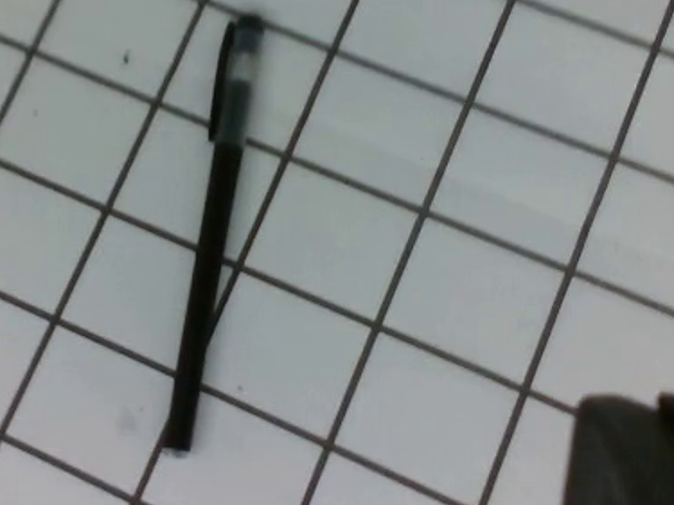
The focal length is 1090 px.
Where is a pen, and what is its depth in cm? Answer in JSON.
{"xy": [207, 270], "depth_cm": 38.0}
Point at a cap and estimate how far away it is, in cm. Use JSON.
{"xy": [238, 81], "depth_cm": 39.8}
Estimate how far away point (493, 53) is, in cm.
39.2
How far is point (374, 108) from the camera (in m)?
0.391
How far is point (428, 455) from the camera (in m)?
0.358
